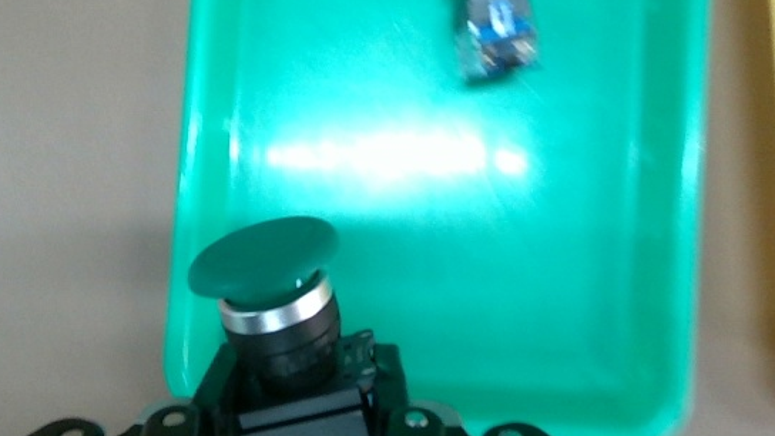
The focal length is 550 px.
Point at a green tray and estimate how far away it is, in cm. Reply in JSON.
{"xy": [513, 217], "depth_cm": 28.6}
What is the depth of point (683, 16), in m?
0.271
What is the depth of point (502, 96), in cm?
28.8
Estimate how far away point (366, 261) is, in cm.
28.5
